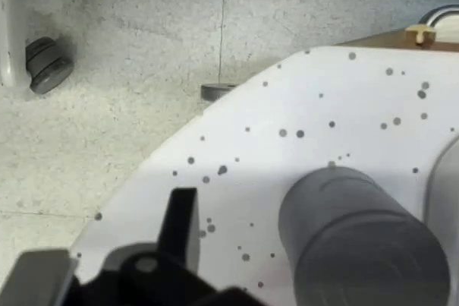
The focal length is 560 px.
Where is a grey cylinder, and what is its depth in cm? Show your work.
Location: (367, 257)
Edges: (292, 270), (433, 234)
Size in the image = sqrt((433 - 292)**2 + (270 - 234)**2) = 146 px
Actual size ~ 3.8 cm
Depth = focal length * actual size / size in the image = 560 * 3.8 / 146 = 14.6 cm
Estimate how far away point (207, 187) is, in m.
0.209
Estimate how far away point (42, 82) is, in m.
0.706
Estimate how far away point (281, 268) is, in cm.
21.3
